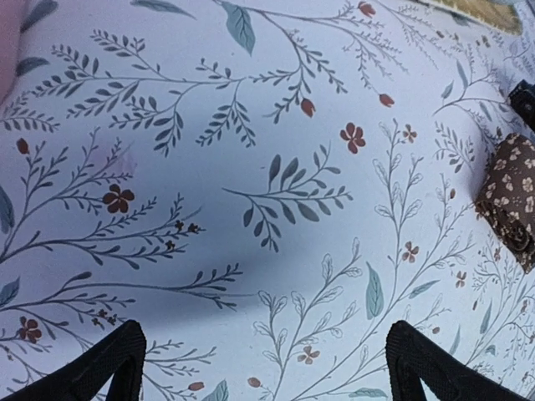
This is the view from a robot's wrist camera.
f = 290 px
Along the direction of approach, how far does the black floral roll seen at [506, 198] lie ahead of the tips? approx. 2.8 in
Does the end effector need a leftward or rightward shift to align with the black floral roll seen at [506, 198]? right
